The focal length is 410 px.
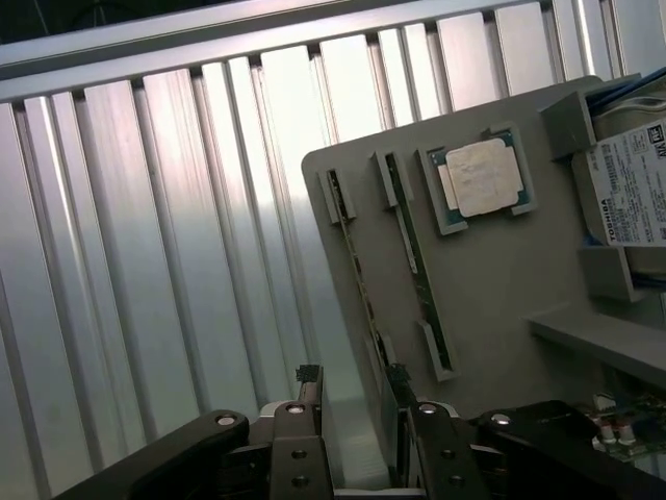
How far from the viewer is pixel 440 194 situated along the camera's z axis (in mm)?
258

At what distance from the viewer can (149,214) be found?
272 mm

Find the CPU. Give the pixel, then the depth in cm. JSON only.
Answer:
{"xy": [483, 178], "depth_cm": 25.4}

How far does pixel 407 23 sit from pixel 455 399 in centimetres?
25.1

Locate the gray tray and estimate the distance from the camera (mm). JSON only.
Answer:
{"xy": [501, 301], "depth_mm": 268}

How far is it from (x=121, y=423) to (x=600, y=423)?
29.1cm

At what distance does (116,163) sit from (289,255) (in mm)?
131

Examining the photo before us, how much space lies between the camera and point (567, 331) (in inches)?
9.08

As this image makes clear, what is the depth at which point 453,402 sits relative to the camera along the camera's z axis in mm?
267

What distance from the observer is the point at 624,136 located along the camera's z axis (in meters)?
0.210

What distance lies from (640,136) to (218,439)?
23.2 cm

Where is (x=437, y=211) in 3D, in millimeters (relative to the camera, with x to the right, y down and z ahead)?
(66, -27, 257)

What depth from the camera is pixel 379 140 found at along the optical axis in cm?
26.7

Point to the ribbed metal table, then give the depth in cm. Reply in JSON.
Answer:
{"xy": [156, 260], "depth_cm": 27.2}

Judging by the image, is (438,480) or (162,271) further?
(162,271)

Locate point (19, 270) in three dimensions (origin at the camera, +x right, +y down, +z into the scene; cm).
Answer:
(-20.9, 1.0, 27.2)

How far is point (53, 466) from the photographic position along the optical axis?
274 millimetres

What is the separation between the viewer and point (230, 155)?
272 mm

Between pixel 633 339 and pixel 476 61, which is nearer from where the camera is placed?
pixel 633 339

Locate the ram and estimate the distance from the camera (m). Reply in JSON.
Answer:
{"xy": [359, 265], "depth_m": 0.267}

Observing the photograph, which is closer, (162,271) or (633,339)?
(633,339)
